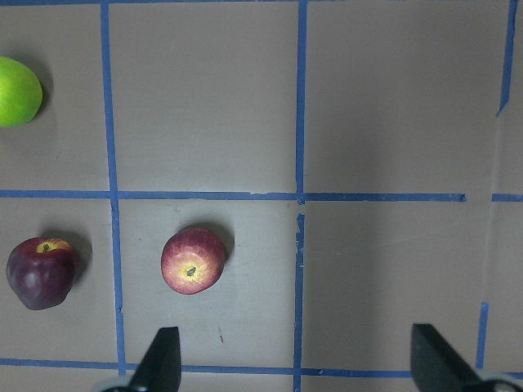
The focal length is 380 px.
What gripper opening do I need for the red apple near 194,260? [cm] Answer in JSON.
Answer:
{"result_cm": 7.1}
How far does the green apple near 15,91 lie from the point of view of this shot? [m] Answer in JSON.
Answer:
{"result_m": 0.409}
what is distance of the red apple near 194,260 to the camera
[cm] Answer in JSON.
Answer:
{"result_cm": 42.1}
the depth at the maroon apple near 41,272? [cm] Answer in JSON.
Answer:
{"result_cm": 42.4}
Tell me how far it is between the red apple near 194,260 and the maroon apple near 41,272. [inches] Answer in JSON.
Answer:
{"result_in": 6.8}
